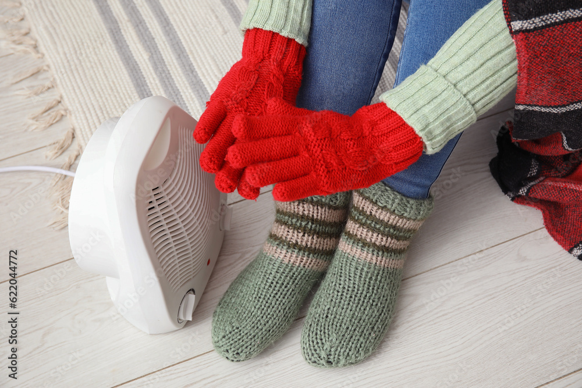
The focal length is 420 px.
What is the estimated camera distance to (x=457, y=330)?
69 cm

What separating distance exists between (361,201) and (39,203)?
0.63 m

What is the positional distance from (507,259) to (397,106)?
45cm

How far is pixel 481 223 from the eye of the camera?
0.79 metres

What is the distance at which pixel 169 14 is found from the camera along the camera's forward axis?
1035 millimetres

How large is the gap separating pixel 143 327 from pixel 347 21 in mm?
569

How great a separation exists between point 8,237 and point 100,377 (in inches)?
13.4

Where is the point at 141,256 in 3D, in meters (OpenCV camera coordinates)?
(-0.20, 0.08, 0.57)

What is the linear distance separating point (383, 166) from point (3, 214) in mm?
753

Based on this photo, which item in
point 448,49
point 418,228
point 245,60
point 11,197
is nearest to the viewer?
point 448,49

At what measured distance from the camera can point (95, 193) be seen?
21.8 inches

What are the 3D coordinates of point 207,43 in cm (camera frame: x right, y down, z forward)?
(-20, -35, 99)

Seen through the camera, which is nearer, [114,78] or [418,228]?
[418,228]

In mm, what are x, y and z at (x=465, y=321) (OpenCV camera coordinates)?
(290, 212, 700)

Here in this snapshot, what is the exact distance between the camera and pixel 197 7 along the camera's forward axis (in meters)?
1.04

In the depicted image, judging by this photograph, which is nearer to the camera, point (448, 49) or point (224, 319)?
point (448, 49)

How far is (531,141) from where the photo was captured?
2.34 feet

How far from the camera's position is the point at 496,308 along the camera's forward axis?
71 centimetres

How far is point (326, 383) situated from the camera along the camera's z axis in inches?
26.0

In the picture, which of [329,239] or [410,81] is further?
[329,239]

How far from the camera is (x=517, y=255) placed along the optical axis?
76 centimetres

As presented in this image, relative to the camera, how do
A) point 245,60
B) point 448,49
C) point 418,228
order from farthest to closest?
point 418,228, point 245,60, point 448,49

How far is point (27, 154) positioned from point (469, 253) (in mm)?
907
